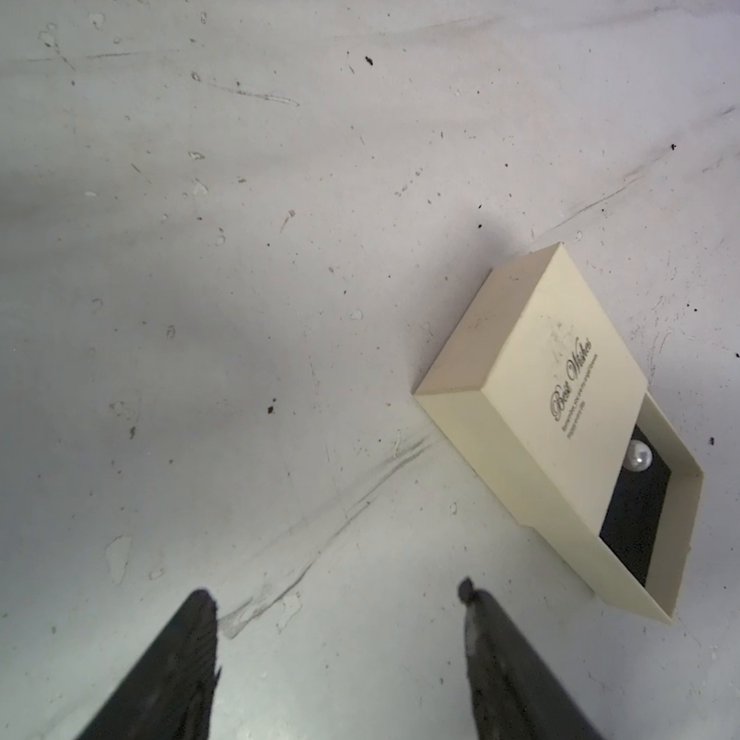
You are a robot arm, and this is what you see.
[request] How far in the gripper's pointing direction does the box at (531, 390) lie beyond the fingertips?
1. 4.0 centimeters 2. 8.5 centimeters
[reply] 2
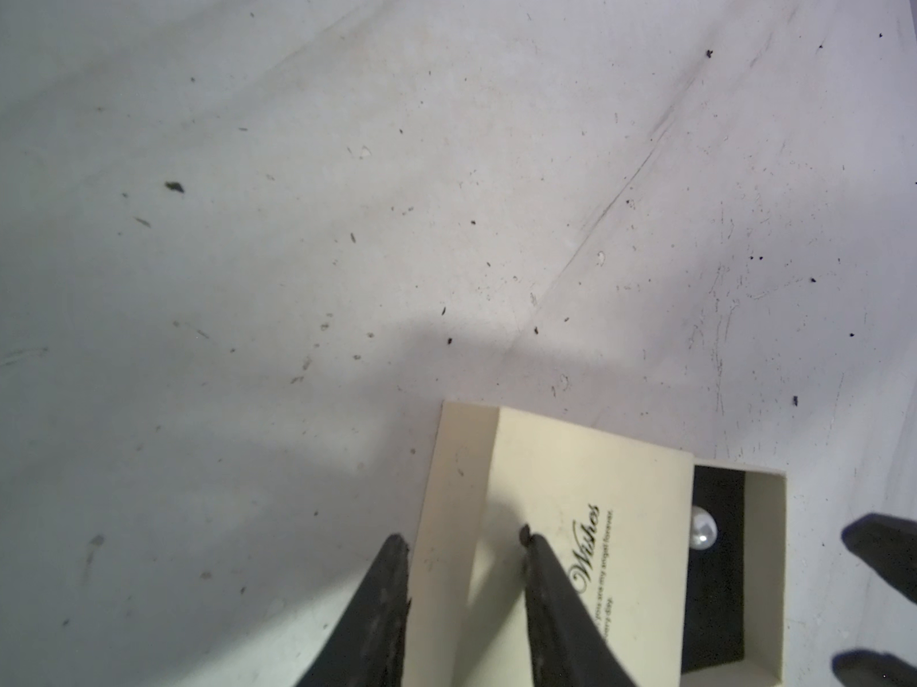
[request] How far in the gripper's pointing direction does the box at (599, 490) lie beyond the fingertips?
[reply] 1.6 centimeters.
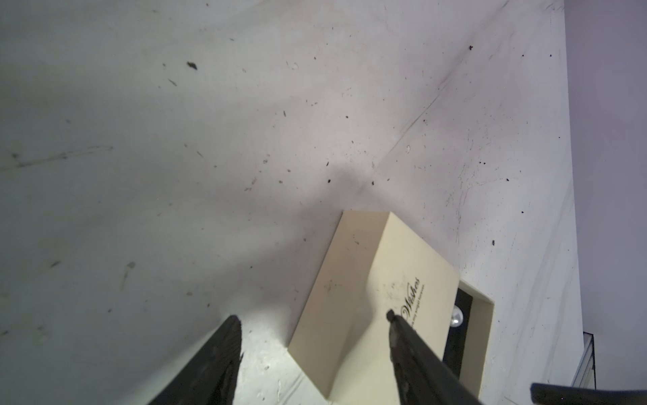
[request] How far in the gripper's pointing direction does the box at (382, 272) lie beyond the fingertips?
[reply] 1.9 centimeters.
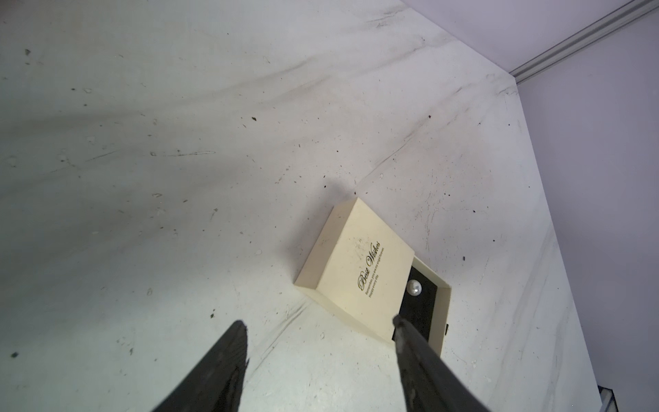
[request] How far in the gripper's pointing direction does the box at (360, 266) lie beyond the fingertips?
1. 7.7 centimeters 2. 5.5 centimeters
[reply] 1
